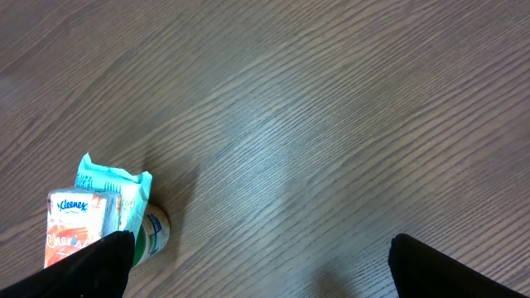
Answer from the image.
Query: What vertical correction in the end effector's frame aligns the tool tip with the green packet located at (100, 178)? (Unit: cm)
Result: down 6.0cm
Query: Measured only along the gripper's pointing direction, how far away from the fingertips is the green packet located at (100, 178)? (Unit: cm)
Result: 14.4cm
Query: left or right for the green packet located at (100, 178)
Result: left
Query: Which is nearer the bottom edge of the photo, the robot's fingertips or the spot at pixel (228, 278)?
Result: the spot at pixel (228, 278)
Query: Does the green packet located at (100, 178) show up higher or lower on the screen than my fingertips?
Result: higher
